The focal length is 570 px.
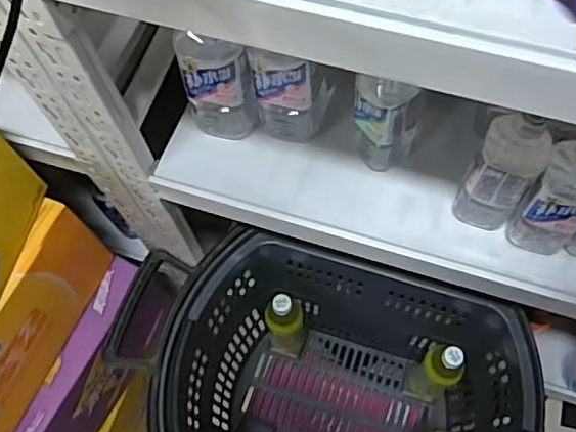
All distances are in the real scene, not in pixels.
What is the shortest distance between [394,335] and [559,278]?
1.432 ft

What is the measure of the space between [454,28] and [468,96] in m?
0.073

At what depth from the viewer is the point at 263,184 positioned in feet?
2.551

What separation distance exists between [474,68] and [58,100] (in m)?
0.452

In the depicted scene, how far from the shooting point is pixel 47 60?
0.565m

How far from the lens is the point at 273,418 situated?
1.070m

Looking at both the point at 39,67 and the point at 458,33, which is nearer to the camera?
the point at 458,33

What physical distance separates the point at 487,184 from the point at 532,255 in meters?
0.145

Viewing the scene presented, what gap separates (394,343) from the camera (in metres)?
1.080

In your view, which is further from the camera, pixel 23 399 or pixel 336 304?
pixel 336 304

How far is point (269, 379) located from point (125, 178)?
0.514 metres

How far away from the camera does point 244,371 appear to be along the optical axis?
109.2 centimetres

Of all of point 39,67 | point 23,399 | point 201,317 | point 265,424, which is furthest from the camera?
point 265,424

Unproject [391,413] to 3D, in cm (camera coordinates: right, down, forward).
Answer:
(19.3, 36.7, 105.6)

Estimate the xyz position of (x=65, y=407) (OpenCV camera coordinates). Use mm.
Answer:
(-372, 321, 968)

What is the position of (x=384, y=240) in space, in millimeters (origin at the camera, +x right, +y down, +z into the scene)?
(123, 31, 724)

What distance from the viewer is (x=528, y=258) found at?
2.289 ft

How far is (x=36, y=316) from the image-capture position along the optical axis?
87.6cm

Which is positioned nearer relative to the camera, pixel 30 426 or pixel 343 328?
pixel 30 426

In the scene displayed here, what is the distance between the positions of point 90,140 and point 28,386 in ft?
1.467

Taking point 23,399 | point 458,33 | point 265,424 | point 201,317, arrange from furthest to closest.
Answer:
point 265,424
point 23,399
point 201,317
point 458,33

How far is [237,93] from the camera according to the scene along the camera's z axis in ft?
2.245

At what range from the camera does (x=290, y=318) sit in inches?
38.39
